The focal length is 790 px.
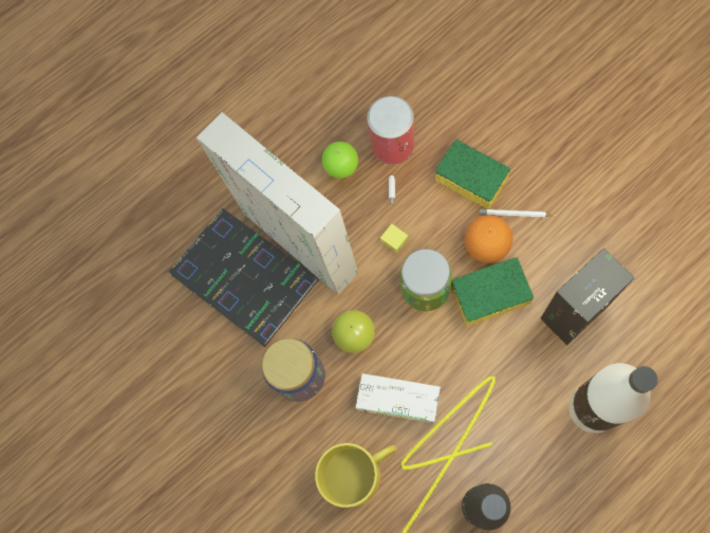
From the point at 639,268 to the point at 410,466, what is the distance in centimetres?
48.7

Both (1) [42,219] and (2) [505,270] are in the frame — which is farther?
(1) [42,219]

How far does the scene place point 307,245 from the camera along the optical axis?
3.631 feet

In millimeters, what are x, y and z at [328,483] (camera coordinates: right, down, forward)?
(-41, 329, 1204)

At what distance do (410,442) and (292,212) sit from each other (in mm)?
424

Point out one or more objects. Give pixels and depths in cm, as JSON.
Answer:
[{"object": "can", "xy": [391, 129], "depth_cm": 124.7}, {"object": "box", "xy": [397, 398], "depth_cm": 119.8}, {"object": "book", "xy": [243, 276], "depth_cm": 129.7}]

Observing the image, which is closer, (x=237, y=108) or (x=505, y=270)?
(x=505, y=270)

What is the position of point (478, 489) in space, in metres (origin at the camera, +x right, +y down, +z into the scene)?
(0.163, 0.295, 1.044)

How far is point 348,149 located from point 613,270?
1.555ft

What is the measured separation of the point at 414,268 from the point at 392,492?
1.117 ft

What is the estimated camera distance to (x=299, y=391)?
3.786 feet

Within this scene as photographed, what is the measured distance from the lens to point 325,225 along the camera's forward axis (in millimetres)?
1019

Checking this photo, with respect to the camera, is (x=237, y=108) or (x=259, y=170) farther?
(x=237, y=108)

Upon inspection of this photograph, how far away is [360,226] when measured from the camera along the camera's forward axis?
4.337 feet

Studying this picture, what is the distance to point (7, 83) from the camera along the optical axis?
1.458m

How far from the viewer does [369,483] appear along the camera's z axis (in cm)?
119.8

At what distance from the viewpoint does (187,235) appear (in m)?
1.344

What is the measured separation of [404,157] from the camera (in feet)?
4.358
